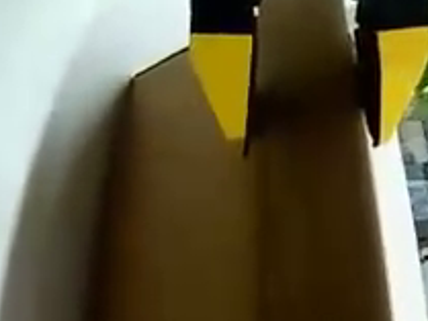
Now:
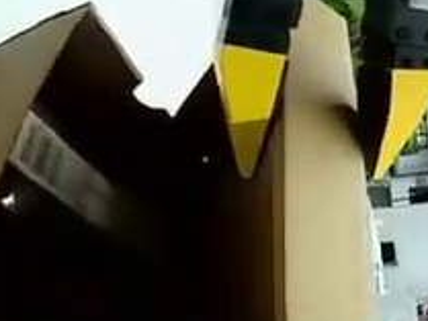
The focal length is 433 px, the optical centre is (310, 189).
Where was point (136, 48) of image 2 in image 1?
hidden
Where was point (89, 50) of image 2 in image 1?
hidden
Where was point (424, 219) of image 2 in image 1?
out of view
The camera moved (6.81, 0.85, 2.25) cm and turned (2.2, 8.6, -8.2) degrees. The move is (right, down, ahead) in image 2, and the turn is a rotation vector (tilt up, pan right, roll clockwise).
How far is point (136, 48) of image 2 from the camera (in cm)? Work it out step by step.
Same point in image 1: hidden, so can't triangulate
Depth ≈ 38.8 cm
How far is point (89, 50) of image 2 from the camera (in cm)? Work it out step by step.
Same point in image 1: hidden, so can't triangulate
Depth ≈ 20.4 cm
